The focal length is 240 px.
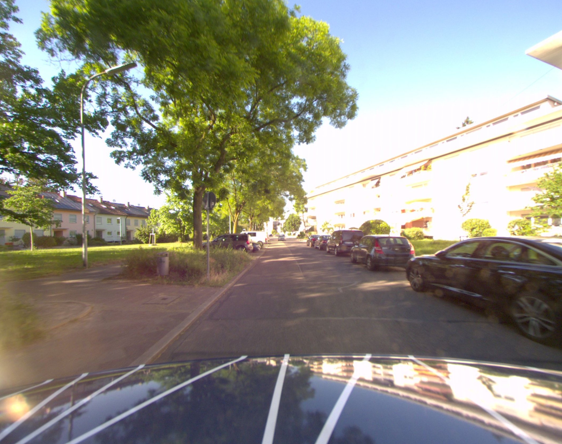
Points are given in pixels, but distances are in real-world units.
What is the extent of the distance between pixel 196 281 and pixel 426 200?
118 ft

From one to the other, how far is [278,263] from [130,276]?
7.06m

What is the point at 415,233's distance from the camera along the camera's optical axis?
104 feet

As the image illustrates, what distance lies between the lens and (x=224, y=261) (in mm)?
9772

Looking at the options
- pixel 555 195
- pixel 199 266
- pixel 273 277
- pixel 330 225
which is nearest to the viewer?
pixel 199 266

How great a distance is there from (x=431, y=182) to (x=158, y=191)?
36779 millimetres

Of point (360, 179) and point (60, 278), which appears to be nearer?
point (60, 278)

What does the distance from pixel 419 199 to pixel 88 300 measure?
1503 inches

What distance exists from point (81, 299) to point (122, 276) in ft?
8.86

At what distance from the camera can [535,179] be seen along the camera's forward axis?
22757mm

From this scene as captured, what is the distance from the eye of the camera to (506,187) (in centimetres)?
2524

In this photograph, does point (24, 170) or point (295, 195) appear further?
point (295, 195)

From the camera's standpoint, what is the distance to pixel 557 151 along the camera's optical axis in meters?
21.9

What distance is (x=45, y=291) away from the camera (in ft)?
23.9

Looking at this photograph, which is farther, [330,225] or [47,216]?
[330,225]

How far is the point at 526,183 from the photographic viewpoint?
76.9 feet

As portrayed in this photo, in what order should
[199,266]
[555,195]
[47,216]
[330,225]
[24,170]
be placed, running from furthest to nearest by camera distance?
[330,225] > [47,216] > [555,195] > [24,170] > [199,266]

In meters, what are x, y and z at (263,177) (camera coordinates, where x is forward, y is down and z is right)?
(16.16, -2.92, -1.13)

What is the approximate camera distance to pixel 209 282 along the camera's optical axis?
8.02 metres

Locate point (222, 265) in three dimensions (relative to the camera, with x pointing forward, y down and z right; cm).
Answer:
(939, 170, -225)

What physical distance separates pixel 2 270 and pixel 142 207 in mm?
70793

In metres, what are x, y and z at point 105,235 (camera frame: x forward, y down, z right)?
(49.50, 2.75, -35.26)

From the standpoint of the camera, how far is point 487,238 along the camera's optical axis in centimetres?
2571
